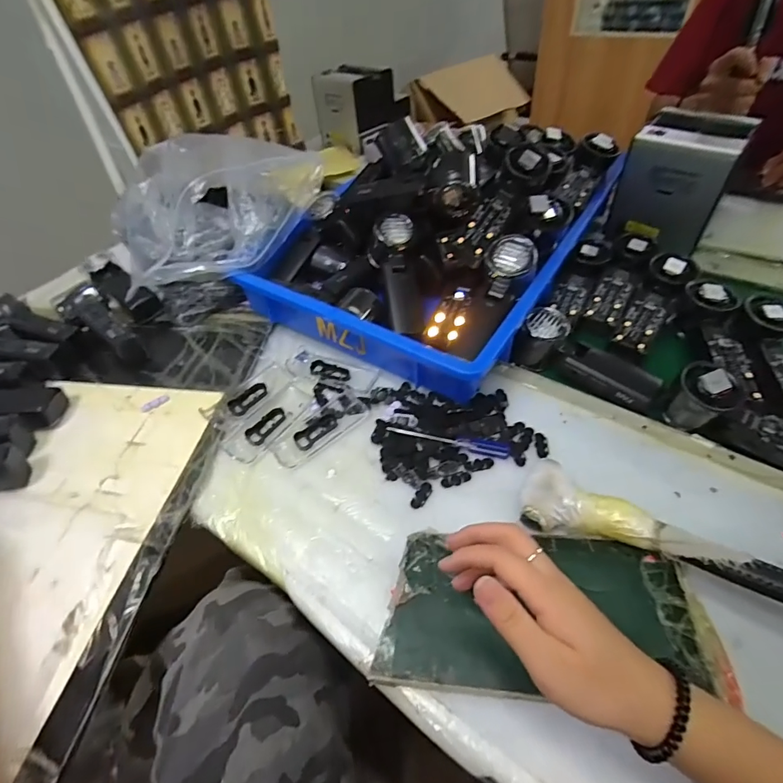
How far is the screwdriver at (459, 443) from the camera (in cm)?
44.2
